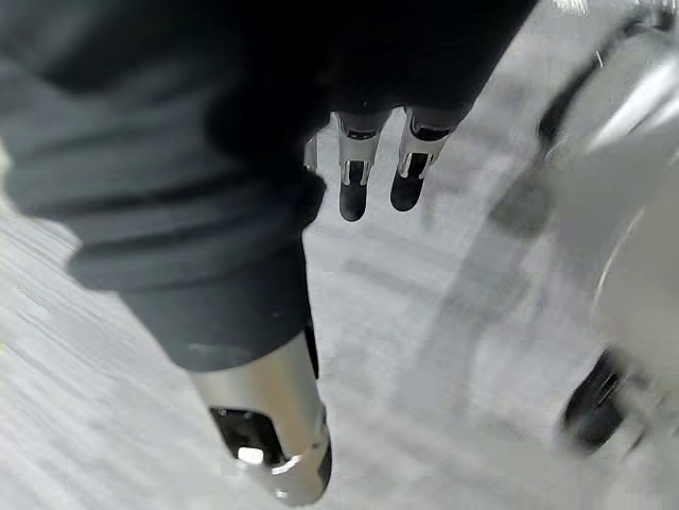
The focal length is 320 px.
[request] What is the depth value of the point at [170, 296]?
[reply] approx. 6.3 cm
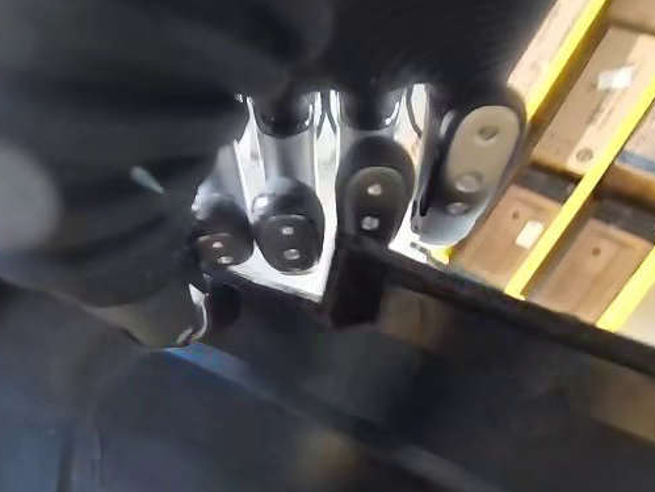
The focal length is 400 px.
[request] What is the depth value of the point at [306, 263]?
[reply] approx. 14.0 cm
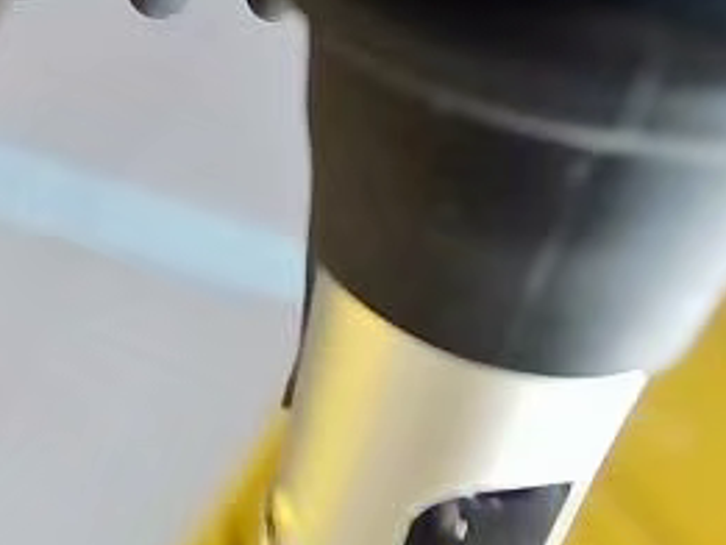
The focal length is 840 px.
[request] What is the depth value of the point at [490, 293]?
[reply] approx. 10.4 cm
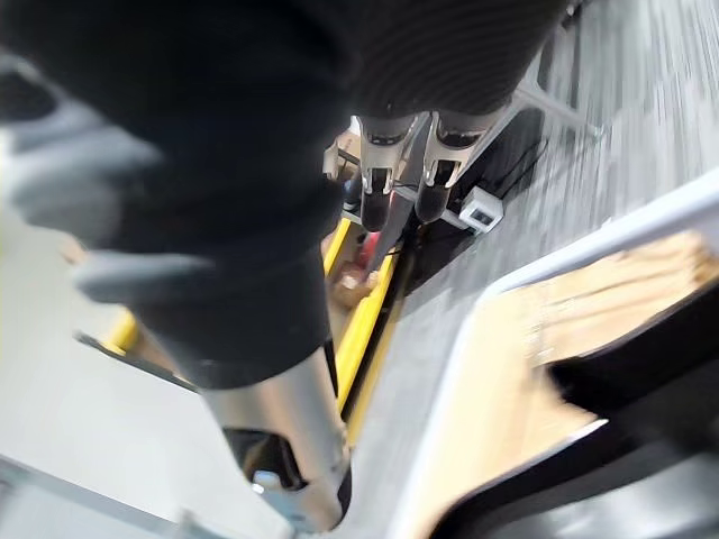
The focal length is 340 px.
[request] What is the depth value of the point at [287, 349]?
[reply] approx. 7.3 cm
